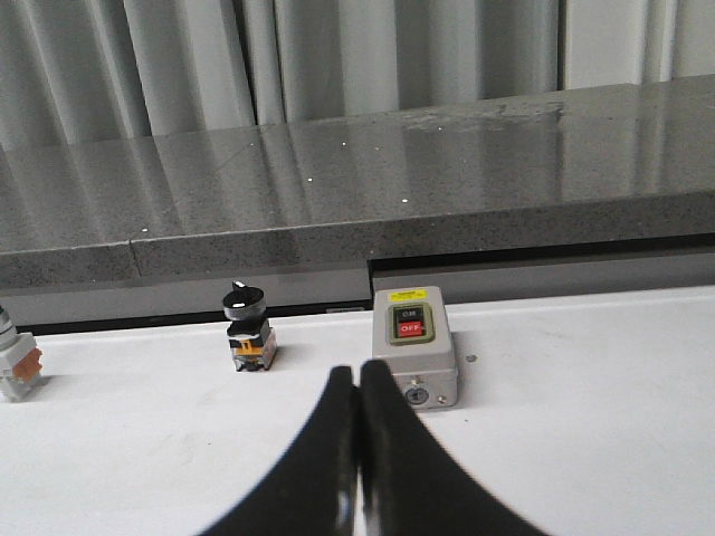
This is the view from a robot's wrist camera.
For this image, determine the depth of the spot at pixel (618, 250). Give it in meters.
0.512
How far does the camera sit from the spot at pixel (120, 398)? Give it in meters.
0.458
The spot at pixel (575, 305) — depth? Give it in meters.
0.506
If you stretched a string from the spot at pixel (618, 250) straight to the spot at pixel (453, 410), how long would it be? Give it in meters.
0.239
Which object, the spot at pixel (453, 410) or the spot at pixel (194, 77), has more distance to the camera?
spot at pixel (194, 77)
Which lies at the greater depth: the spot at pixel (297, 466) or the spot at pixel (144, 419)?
spot at pixel (144, 419)
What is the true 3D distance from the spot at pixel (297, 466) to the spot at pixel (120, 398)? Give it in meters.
0.434
